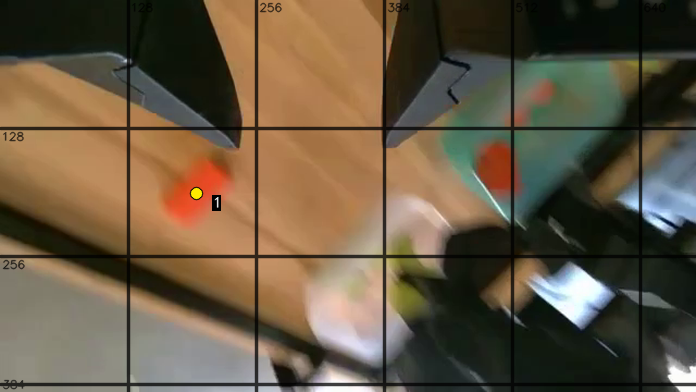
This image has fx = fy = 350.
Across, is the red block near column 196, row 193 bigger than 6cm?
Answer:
No.
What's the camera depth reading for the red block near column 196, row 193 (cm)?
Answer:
31.9cm.
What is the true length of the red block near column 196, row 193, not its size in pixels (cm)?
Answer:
6.8cm.
